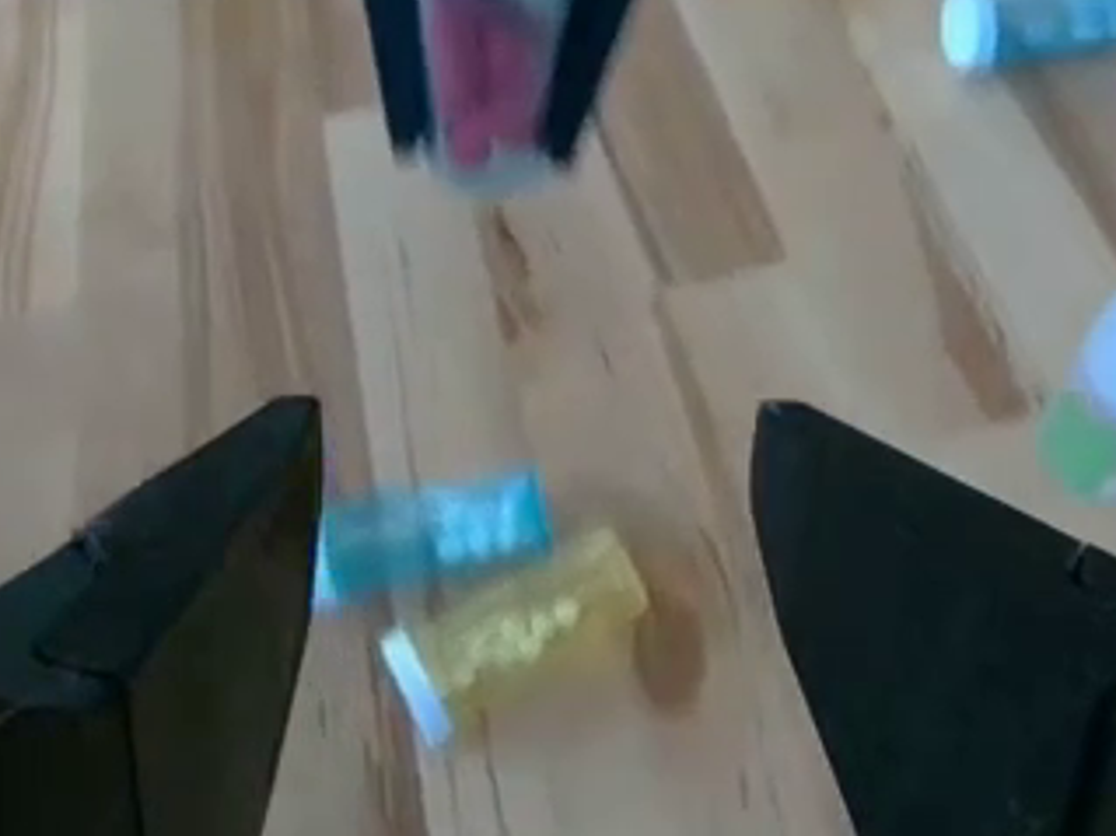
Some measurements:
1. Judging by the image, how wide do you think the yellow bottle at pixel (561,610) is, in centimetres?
2.5 cm
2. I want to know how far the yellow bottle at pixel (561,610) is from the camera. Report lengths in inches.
11.0 in
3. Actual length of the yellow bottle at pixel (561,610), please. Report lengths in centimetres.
6.3 cm
